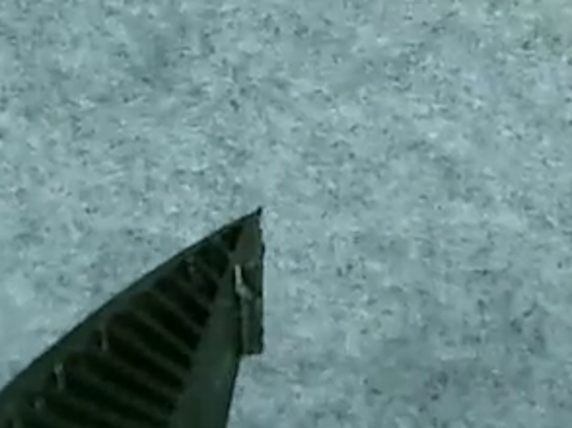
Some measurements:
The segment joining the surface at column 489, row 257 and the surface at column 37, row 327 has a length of 7.8 cm.
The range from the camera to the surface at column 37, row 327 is 15.4 cm.
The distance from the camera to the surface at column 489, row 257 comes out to 15.0 cm.
